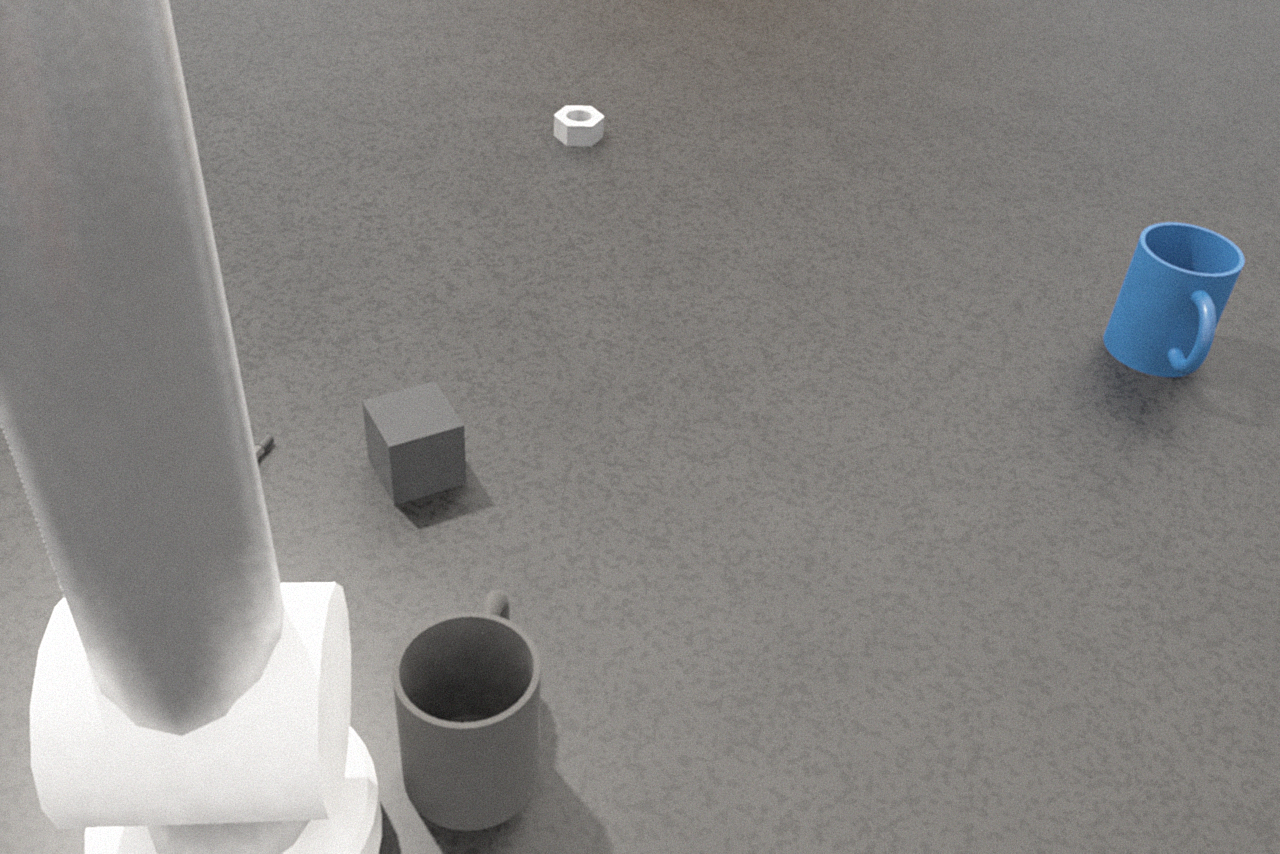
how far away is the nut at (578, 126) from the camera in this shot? The nut at (578, 126) is at a depth of 43.2 in.
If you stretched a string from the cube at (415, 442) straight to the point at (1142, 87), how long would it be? Taking depth into account, the cube at (415, 442) and the point at (1142, 87) are 36.6 in apart.
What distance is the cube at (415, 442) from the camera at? The distance from the camera to the cube at (415, 442) comes out to 28.5 in.
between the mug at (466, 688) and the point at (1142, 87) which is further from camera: As for the mug at (466, 688) and the point at (1142, 87), the farther away is the point at (1142, 87).
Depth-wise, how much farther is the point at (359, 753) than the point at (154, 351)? The range offset of the point at (359, 753) beyond the point at (154, 351) is 8.6 in.
